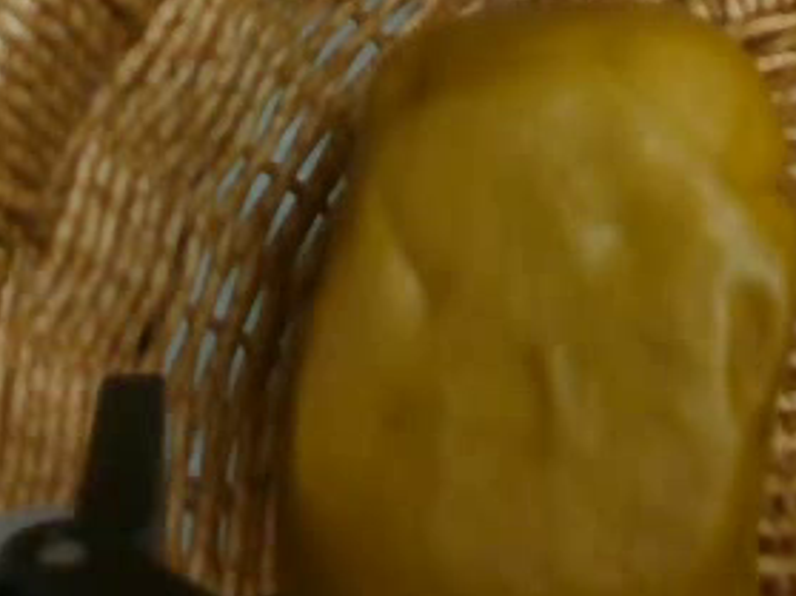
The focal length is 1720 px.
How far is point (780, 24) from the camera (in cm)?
22.3
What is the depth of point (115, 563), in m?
0.129
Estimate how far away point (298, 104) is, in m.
0.216
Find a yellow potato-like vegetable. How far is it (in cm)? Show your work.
Pixel: (557, 346)
Edge pixels: (297, 329), (780, 375)
Apparent size = √((780 − 297)² + (375 − 329)²) = 485 px
Physical size ≈ 5.1 cm
Distance = focal length × physical size ÷ apparent size = 1720 × 5.1 ÷ 485 = 18.1 cm
